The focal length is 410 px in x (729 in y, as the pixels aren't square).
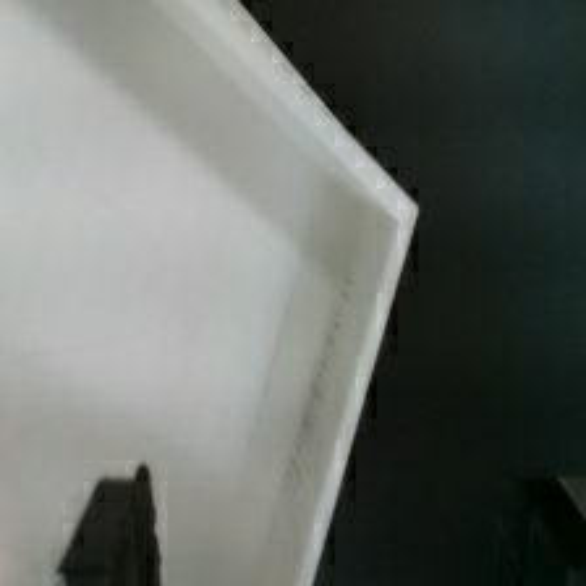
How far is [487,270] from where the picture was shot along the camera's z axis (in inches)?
8.61

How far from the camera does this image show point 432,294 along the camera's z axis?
8.35 inches

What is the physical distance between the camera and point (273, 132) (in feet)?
0.548

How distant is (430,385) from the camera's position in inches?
8.55

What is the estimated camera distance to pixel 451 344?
218mm

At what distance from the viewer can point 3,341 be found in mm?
149
